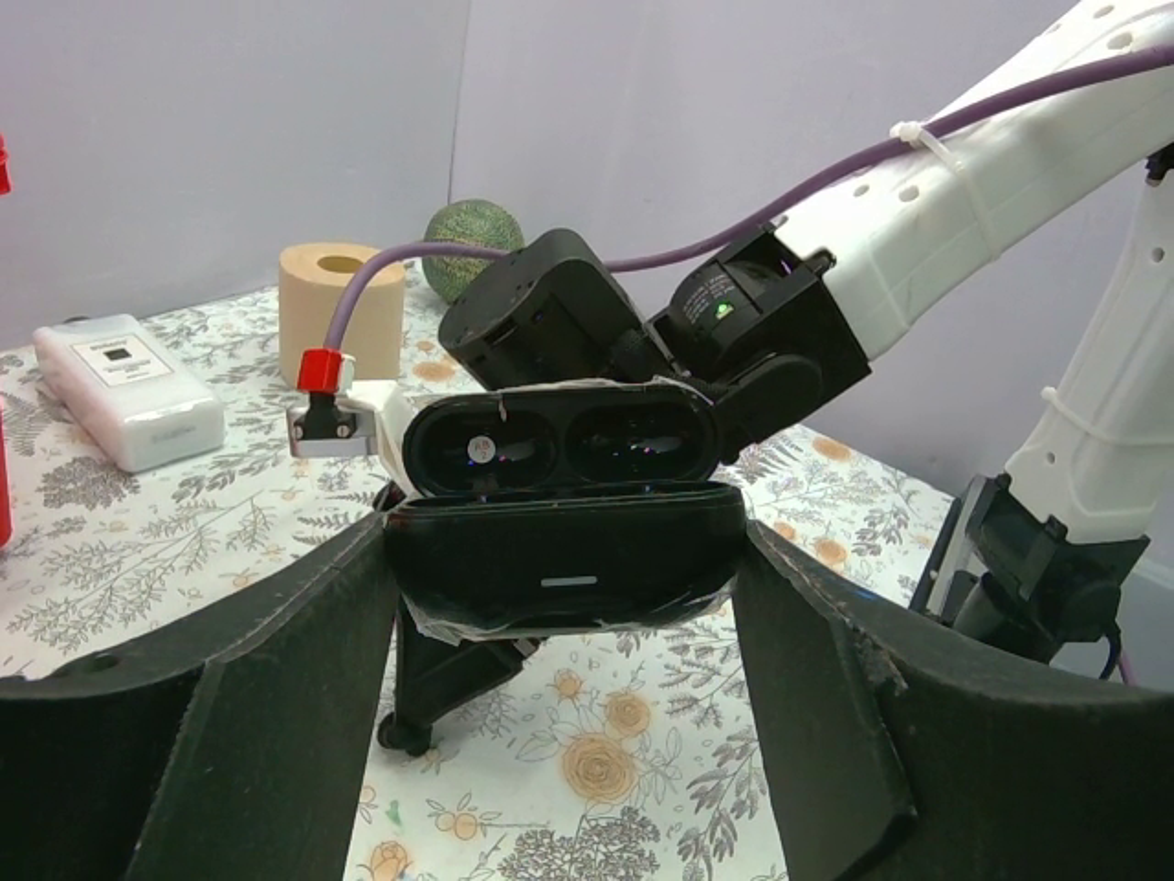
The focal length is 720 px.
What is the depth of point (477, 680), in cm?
35.0
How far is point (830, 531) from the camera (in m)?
0.62
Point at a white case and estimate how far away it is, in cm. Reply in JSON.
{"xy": [143, 408], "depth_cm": 49.8}
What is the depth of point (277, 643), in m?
0.09
